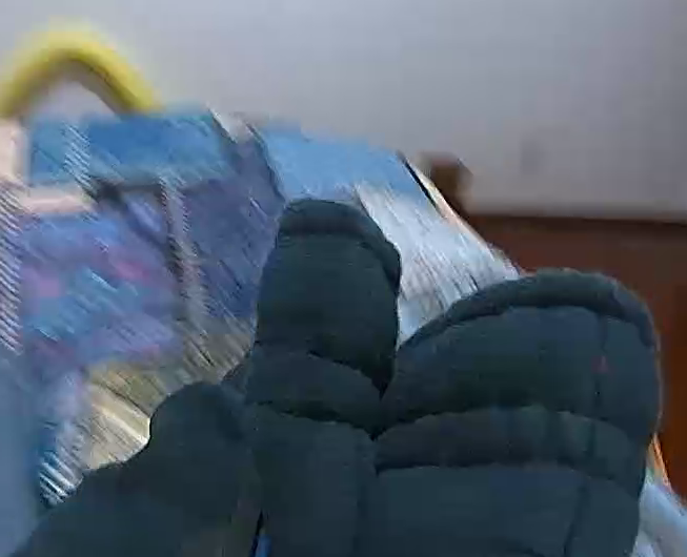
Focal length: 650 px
Q1. how far away is pixel [433, 283] from the camera in this shot
(Unit: inches) Tell me briefly.
A1. Roughly 24.1in from the viewpoint.

Q2. how far away is pixel [12, 64] from the camera in this shot
(Unit: inches) Tell me briefly.
A2. Roughly 50.2in from the viewpoint.

Q3. how far away is pixel [214, 337] from the camera in this shot
(Unit: inches) Tell me briefly.
A3. Roughly 20.2in from the viewpoint.

